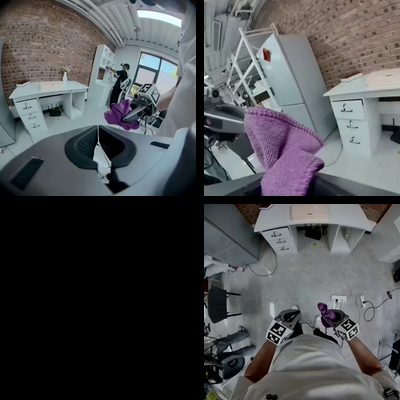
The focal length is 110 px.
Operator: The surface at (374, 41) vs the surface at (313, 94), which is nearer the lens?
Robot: the surface at (374, 41)
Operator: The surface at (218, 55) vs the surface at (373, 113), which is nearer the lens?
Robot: the surface at (373, 113)
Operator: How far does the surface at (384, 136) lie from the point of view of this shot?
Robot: 47.4 inches
